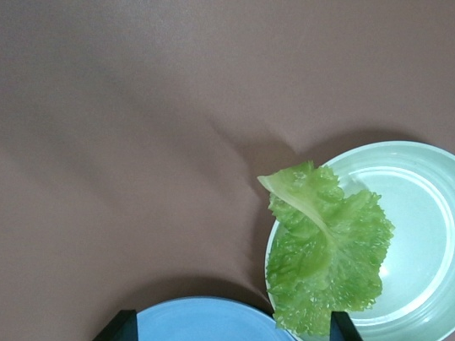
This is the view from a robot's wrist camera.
1. With the gripper at the image centre, which of its sides is less likely to bump the mint green plate seen at column 438, row 269, left or right?
left
2. If the robot turned its wrist camera as little as possible so that the mint green plate seen at column 438, row 269 just slipped out of view, would it turn left or right?
left
